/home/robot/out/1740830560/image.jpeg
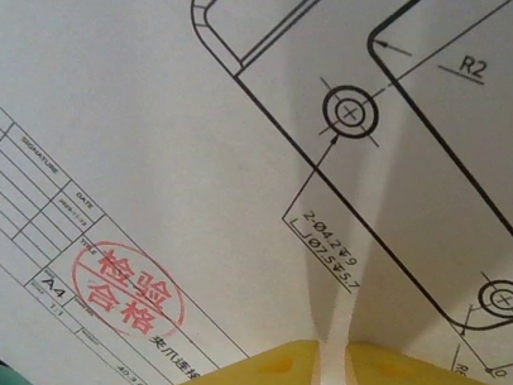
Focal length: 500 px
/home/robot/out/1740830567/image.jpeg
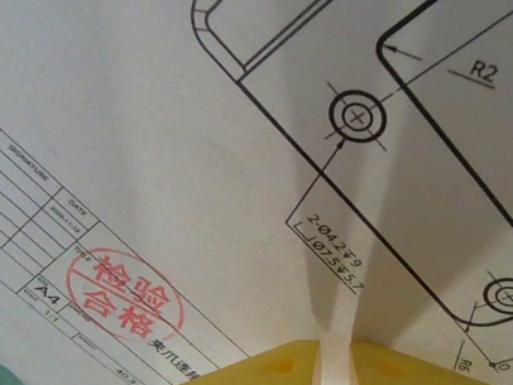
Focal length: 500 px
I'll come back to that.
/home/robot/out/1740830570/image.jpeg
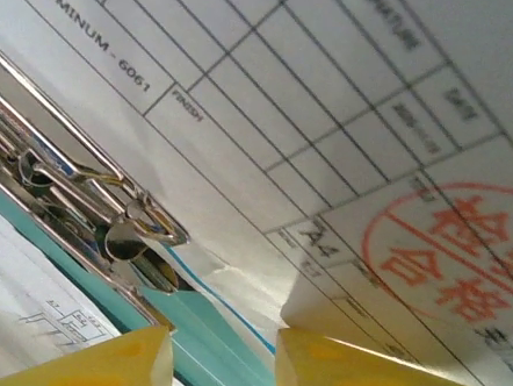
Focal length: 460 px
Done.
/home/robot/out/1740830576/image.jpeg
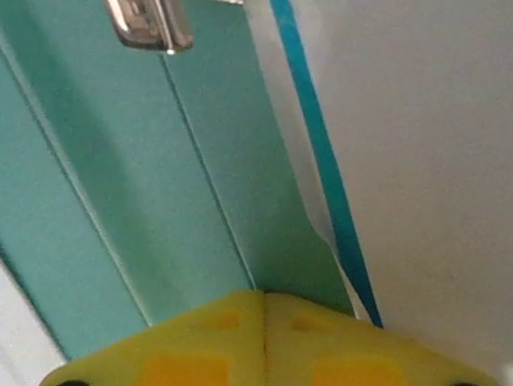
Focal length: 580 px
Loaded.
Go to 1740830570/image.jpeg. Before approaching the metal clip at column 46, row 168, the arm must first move 3.9 cm left and 3.1 cm up.
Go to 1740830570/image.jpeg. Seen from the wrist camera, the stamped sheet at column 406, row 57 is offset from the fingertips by 1.8 cm right.
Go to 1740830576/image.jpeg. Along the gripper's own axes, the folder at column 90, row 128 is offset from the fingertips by 2.6 cm left, 3.4 cm up and 0.3 cm forward.
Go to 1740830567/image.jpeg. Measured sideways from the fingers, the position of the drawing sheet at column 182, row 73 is 2.2 cm left.
